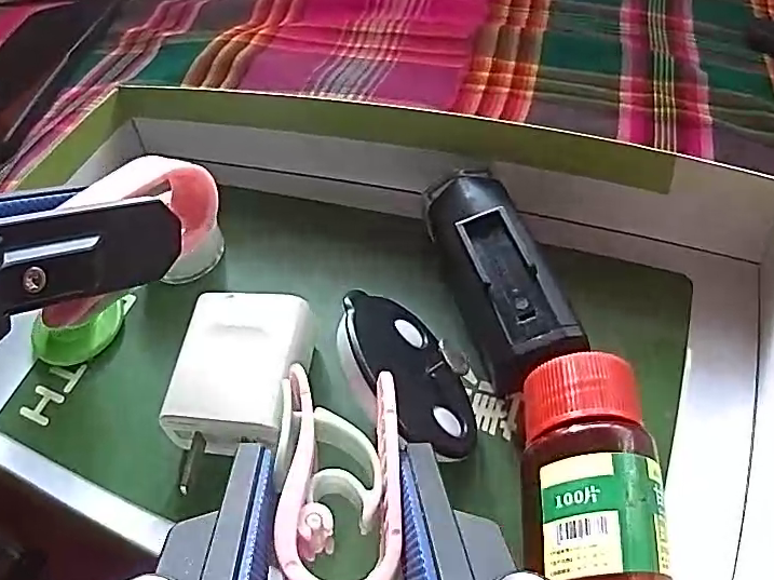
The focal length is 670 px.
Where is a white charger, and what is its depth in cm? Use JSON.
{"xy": [244, 339], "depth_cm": 17.0}
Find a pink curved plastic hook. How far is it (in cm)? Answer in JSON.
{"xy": [190, 189], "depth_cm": 15.5}
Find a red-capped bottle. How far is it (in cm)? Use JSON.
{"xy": [592, 471], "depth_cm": 12.1}
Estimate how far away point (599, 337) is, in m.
0.175
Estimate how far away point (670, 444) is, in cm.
15.2
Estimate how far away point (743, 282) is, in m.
0.175
